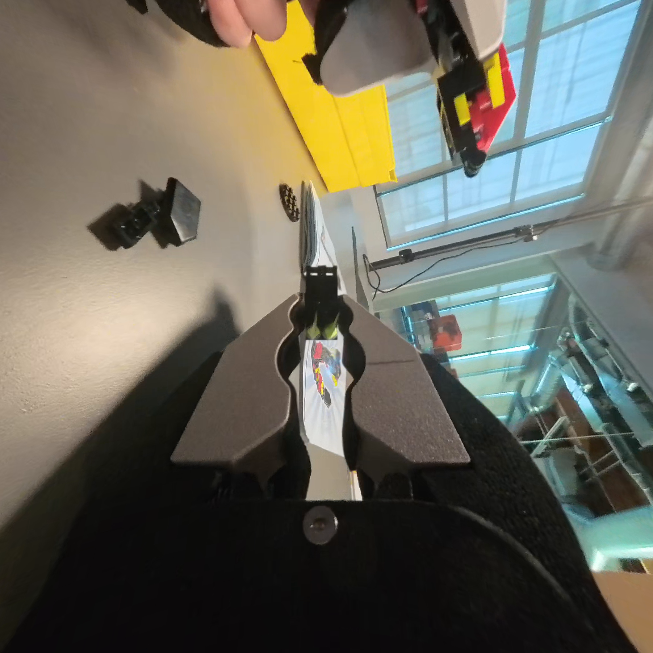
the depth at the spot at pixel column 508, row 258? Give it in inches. It's about 124.1 inches away.
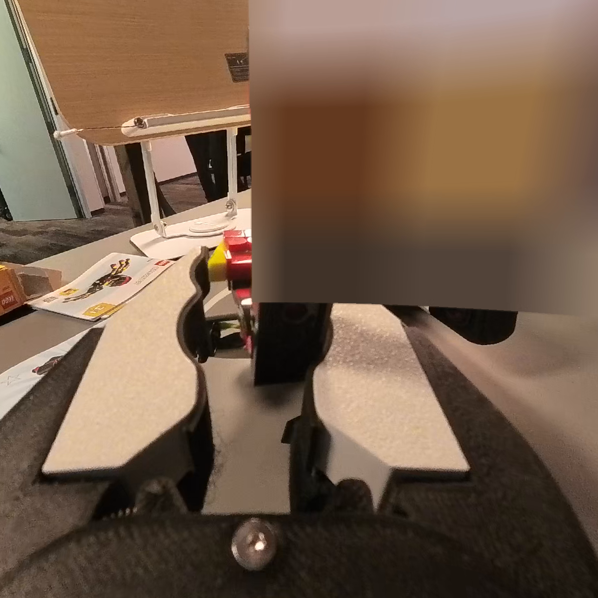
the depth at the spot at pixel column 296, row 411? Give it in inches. It's about 9.1 inches away.
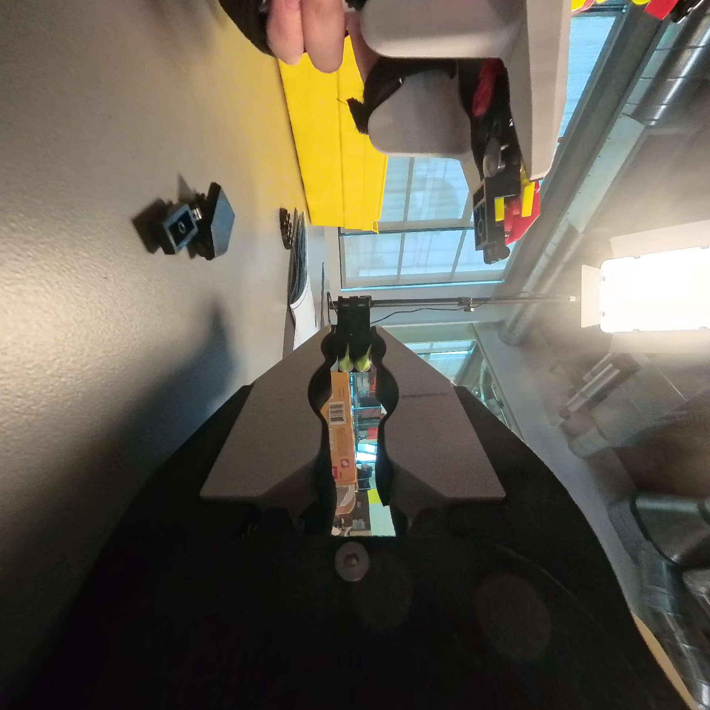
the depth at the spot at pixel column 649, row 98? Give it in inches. It's about 71.4 inches away.
